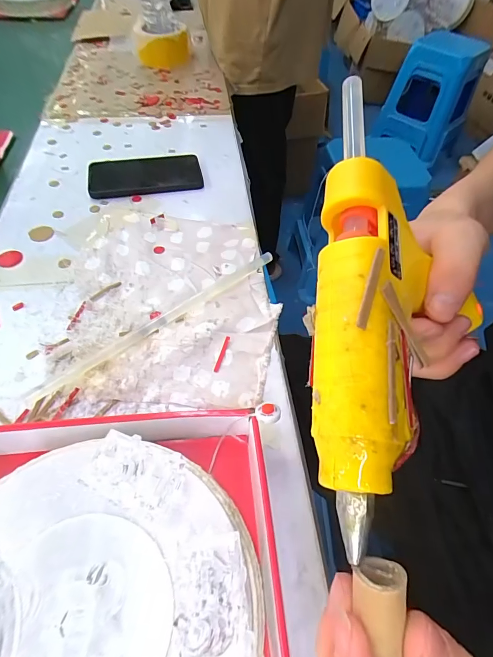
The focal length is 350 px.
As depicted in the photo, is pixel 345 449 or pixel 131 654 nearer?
pixel 345 449

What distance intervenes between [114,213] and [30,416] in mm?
284

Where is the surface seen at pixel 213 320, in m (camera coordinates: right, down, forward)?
(-0.035, -0.009, 0.369)

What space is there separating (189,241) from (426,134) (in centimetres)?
190.0

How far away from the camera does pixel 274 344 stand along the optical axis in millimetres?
362

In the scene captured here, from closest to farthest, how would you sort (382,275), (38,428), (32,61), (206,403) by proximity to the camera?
(382,275), (38,428), (206,403), (32,61)

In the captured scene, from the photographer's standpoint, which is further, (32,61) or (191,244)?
(32,61)

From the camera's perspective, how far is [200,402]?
1.053 feet

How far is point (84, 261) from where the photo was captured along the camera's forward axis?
41.9 cm

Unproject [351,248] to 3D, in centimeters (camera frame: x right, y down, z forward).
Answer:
(4.5, -3.4, 14.9)

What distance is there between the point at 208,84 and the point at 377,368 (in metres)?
0.787

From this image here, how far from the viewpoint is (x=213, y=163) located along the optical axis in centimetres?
55.1

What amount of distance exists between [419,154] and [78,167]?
6.082 ft

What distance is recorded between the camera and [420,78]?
5.752 feet

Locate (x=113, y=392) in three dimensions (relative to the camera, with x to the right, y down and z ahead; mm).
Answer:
(-124, 60, 323)

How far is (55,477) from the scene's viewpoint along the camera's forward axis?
0.784ft

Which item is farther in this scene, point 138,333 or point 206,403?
point 138,333

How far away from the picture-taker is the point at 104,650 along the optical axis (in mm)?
187

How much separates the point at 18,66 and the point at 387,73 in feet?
7.132

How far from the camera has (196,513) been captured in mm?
234

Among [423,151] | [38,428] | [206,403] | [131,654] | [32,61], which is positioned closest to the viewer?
[131,654]

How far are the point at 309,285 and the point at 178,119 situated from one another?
879 millimetres

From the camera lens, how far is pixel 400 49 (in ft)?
7.219
